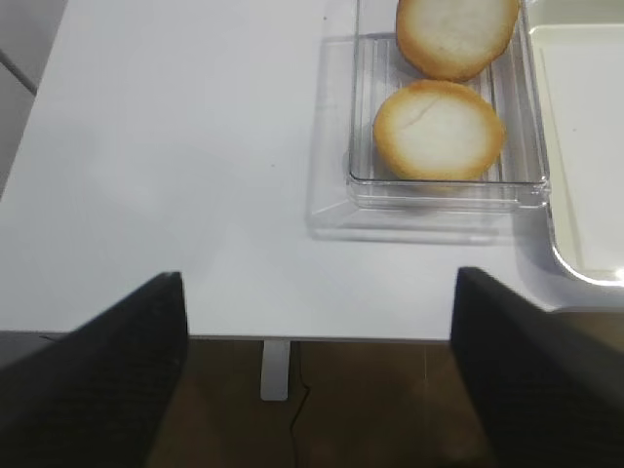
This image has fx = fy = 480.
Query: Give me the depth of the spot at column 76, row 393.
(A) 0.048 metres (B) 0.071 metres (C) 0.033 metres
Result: B
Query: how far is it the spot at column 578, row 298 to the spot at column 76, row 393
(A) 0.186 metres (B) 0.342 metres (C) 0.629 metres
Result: B
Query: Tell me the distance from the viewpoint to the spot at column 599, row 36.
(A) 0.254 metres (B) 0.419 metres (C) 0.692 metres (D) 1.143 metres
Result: B
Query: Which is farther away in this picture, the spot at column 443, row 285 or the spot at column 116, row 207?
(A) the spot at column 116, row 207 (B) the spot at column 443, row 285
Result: A
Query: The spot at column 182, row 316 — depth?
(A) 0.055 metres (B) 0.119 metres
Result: B
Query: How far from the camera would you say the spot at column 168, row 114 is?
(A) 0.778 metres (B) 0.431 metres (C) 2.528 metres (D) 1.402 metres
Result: B
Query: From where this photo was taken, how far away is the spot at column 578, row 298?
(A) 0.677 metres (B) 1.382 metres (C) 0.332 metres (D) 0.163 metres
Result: C
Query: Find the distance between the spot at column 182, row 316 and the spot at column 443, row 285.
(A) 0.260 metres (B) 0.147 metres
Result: A
